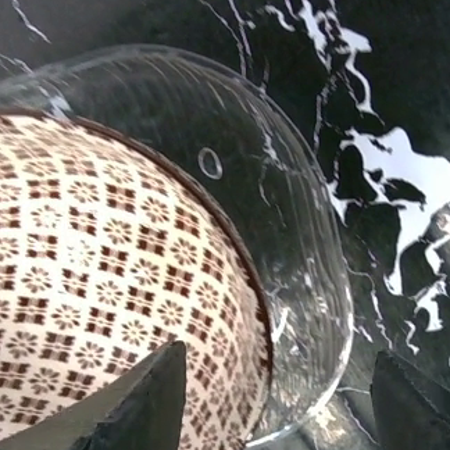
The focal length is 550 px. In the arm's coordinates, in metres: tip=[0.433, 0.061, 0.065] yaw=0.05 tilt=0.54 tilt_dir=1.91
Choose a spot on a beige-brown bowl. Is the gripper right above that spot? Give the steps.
Beige-brown bowl: at (27, 259)
Spot straight below the gripper: (300, 293)
Offset right in the image ≈ -0.083 m
Offset up in the image ≈ 0.020 m
Image right, in the arm's axes = (cos(yaw), sin(yaw)) = (cos(0.05), sin(0.05)) = (0.999, 0.050)
Image up, in the arm's axes = (-sin(yaw), cos(yaw)) = (-0.050, 0.999)
Move = offset right × image right + offset up × image up = -0.083 × (0.999, 0.050) + 0.020 × (-0.050, 0.999) = (-0.084, 0.016) m
New position = tip + move = (0.433, 0.061) + (-0.084, 0.016) = (0.349, 0.077) m
Length of the move = √((-0.084)² + 0.016²) = 0.086 m
Lined up (within 0.02 m)? 0.086 ≥ 0.02, so no
